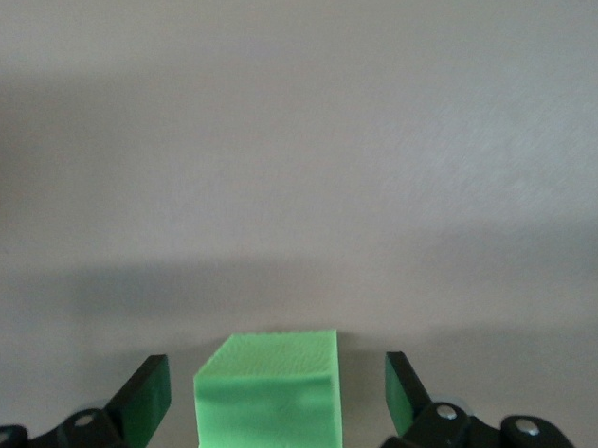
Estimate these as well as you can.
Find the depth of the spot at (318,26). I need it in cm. Approx. 20.5 centimeters.
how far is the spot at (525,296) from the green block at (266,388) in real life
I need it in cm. Approx. 14.8 centimeters.
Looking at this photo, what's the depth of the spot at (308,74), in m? Approx. 0.206 meters.
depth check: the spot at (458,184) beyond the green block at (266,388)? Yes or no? Yes.
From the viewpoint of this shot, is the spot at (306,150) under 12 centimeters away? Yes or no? No.
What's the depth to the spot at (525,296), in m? Approx. 0.195 meters.
